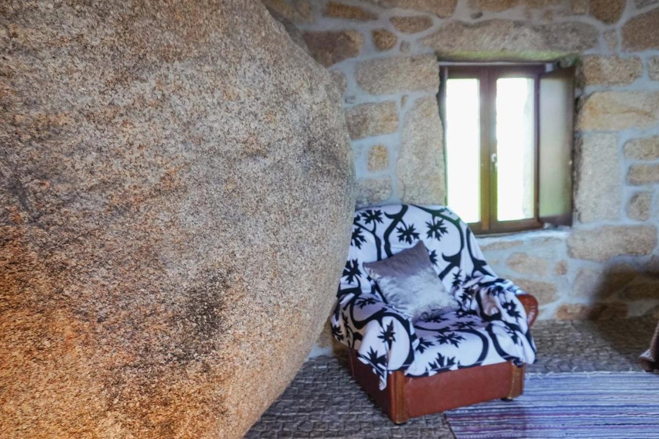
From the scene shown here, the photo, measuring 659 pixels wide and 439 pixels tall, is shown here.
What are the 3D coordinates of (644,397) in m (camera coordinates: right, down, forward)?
(1.37, 0.78, 2.09)

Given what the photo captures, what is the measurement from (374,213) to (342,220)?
4.92 feet

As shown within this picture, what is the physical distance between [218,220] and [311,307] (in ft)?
0.95

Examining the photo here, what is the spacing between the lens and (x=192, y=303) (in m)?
0.76

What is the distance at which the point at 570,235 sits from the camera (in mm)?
2999

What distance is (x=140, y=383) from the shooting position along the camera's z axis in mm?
719

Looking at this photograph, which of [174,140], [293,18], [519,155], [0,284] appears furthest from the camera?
[519,155]

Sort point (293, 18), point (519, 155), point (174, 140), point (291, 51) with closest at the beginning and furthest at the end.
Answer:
point (174, 140)
point (291, 51)
point (293, 18)
point (519, 155)

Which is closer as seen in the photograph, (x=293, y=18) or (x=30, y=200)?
(x=30, y=200)

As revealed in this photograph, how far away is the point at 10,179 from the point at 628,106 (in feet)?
10.6

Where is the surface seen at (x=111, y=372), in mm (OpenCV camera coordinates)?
(-312, 219, 697)

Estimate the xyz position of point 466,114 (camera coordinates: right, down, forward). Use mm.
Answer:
(861, -659, 3039)

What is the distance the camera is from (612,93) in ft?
9.45

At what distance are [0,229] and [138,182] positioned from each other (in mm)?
184

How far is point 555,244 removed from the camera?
299 cm

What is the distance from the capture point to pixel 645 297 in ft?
10.2

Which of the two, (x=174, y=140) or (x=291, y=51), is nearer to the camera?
(x=174, y=140)

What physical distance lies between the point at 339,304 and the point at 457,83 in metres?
1.63

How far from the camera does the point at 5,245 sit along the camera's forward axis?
0.64 m

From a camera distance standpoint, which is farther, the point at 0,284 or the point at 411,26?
the point at 411,26

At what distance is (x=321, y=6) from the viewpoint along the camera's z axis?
101 inches

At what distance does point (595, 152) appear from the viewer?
2.92m

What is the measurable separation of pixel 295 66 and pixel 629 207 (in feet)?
9.19
